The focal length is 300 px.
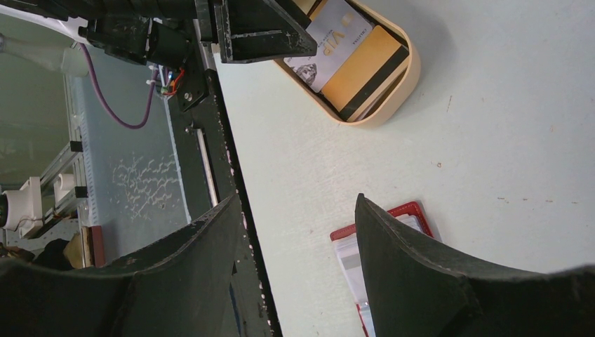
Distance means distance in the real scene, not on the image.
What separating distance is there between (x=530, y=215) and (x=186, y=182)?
0.458m

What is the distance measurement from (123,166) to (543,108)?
692mm

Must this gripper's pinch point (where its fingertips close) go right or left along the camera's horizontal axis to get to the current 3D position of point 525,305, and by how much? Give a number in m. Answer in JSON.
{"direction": "right", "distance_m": 0.034}

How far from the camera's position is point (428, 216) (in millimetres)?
287

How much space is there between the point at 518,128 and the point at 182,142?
1.530 feet

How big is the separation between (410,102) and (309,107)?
4.76 inches

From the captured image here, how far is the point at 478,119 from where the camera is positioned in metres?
0.266

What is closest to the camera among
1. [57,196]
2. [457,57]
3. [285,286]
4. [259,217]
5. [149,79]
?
[457,57]

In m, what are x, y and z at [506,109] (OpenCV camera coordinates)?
(0.175, -0.050, 0.254)

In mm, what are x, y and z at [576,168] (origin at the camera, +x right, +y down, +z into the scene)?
(210, 0, 227)

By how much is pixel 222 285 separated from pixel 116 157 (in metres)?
0.660

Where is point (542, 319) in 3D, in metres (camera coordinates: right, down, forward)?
(0.032, 0.020, 0.040)

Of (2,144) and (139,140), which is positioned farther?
(2,144)

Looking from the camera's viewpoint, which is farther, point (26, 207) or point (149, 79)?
point (26, 207)

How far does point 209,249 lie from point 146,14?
0.243m

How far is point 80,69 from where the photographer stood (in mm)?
762

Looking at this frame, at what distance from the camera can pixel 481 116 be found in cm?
26.4

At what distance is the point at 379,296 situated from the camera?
104 mm

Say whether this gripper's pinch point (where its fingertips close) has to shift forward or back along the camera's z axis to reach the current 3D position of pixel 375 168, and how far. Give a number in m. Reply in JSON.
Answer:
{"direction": "forward", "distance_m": 0.170}

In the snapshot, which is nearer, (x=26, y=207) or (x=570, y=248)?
(x=570, y=248)

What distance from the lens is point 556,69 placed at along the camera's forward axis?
23.6 cm

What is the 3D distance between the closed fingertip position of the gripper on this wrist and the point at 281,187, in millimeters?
243

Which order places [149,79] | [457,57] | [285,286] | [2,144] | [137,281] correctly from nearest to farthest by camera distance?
[137,281] → [457,57] → [285,286] → [149,79] → [2,144]

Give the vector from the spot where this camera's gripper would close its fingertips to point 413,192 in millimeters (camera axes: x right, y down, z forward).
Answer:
(113, 7, 146)

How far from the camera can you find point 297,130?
0.380m

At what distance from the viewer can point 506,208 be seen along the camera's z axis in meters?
0.252

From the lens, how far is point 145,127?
1.923ft
